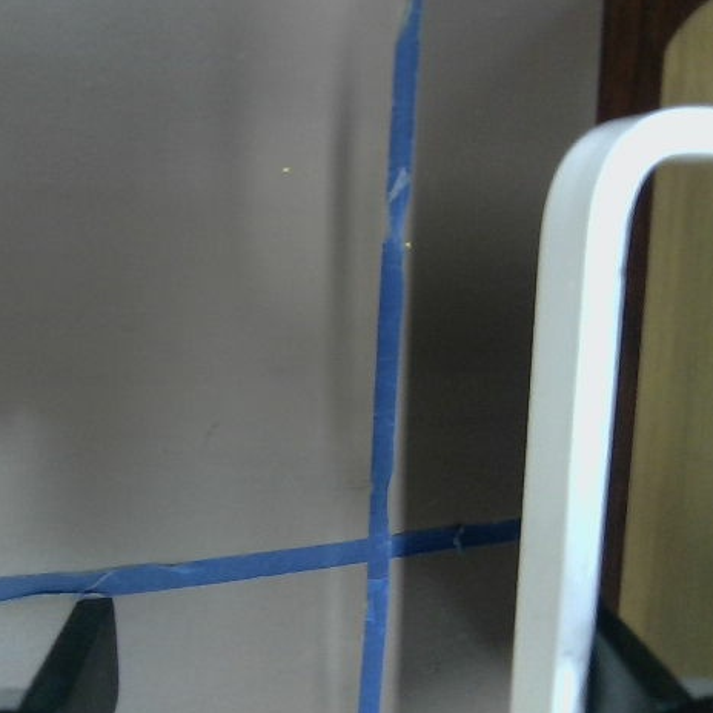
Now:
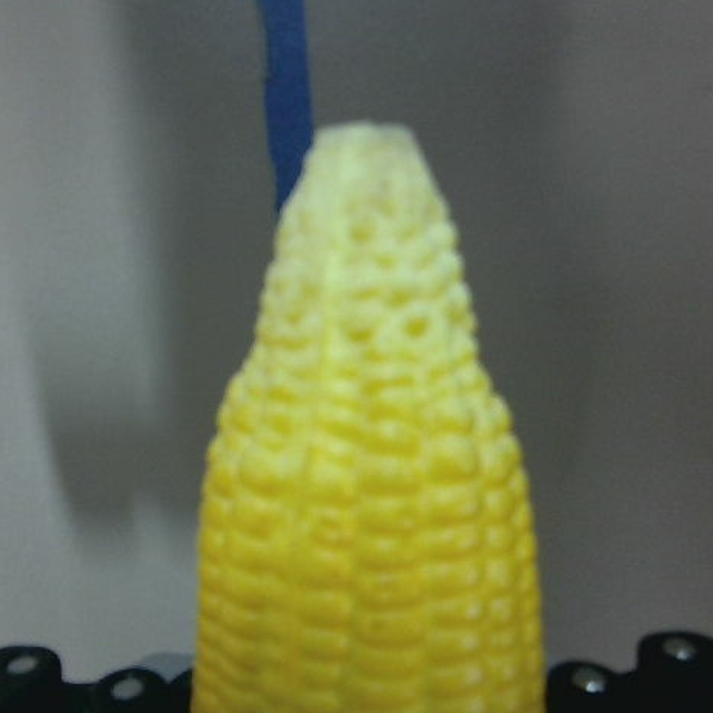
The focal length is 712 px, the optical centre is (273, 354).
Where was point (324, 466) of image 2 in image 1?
out of view
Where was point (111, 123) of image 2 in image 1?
out of view
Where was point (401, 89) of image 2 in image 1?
out of view
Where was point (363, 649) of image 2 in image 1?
out of view
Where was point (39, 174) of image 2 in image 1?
out of view
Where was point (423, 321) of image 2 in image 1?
out of view
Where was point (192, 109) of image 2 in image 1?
out of view
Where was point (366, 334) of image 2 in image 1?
out of view
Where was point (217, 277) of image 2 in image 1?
out of view
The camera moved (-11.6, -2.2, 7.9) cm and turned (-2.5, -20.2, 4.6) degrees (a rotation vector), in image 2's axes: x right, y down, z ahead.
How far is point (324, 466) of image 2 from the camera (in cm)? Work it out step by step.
Match in image 1: out of view, so can't triangulate
Estimated depth ~ 10.6 cm
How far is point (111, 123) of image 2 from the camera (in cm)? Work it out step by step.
Match in image 1: out of view, so can't triangulate
Estimated depth ~ 15.6 cm
